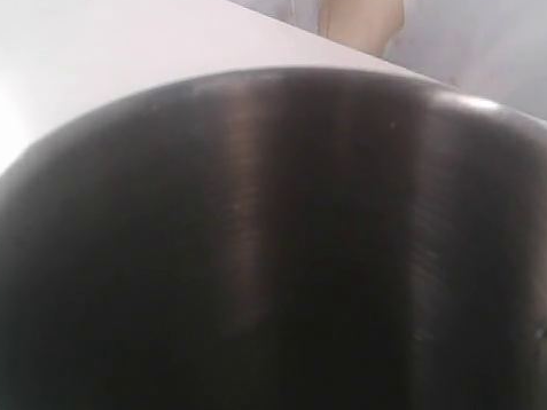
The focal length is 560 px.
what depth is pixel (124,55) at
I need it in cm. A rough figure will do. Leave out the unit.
45
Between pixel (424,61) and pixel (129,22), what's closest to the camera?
pixel (424,61)
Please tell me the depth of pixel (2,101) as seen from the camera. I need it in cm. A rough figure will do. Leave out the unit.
39
